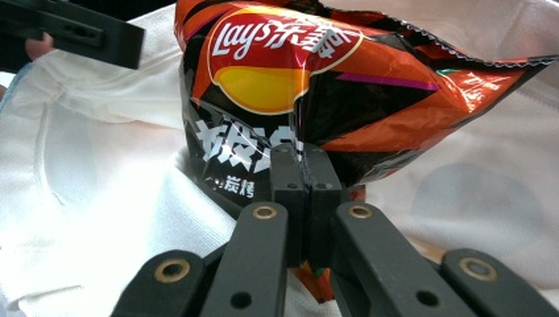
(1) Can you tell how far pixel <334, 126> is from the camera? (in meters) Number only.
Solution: 0.100
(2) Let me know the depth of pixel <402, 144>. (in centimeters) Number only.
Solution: 10.6
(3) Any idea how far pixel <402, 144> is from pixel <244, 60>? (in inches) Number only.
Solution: 2.6
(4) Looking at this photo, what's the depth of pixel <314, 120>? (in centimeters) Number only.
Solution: 10.0
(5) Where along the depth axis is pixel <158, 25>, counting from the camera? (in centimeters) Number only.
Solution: 18.0
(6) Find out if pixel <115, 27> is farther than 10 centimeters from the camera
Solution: yep
